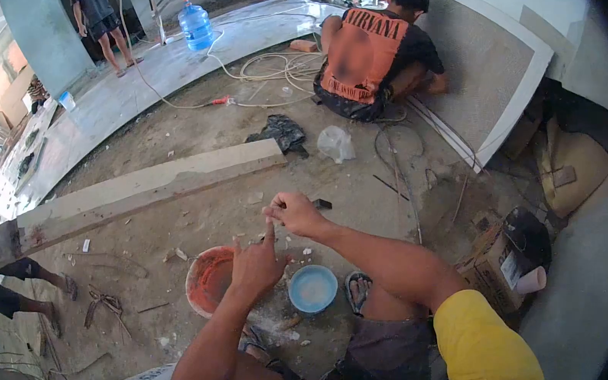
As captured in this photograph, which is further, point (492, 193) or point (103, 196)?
point (492, 193)

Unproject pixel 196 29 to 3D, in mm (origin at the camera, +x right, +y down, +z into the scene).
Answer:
(-945, -1482, 1611)

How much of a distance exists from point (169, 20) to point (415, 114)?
3.592 metres

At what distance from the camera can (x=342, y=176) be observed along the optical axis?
3.475 feet

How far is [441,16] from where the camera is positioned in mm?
717

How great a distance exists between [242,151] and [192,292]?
574 millimetres

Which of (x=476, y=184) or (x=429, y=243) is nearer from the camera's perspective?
(x=429, y=243)

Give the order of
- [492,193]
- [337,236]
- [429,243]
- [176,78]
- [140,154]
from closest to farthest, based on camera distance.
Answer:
1. [337,236]
2. [429,243]
3. [492,193]
4. [140,154]
5. [176,78]

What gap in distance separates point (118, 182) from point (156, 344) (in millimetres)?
690

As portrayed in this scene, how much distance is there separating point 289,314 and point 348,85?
37.39 inches

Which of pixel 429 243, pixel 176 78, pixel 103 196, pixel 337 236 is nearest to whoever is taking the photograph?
pixel 337 236

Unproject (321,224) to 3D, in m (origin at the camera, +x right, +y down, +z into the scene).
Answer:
(0.029, 0.058, 0.392)

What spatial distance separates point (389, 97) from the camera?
38.56 inches

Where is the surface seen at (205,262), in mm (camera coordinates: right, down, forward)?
(-332, 248, 728)

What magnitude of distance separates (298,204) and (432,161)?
931mm

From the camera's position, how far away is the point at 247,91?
1395 mm

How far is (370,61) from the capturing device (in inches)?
31.89

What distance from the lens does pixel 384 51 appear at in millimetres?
782

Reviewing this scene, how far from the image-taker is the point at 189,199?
1.026m

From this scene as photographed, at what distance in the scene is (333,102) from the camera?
1.070 metres

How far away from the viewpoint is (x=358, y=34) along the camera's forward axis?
771 millimetres

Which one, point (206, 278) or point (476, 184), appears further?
point (476, 184)

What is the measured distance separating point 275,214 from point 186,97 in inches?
55.95
